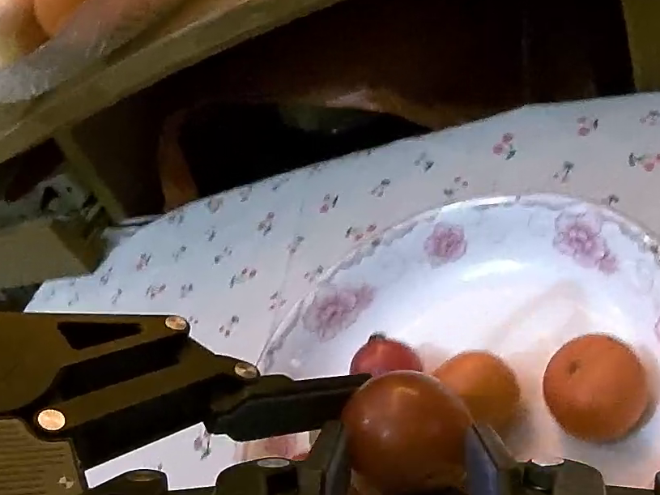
1. Setting something down next to the glossy red tomato at (405, 424) but not between the orange fruit at (594, 380) and the glossy red tomato at (405, 424), which side of the glossy red tomato at (405, 424) should it go, right or left?
A. left B. right
A
2. If a zoomed-in crop is centered on the orange fruit at (594, 380) and I want it on the glossy red tomato at (405, 424) instead, which way do I slide the crop, left or right?
A. right B. left
B
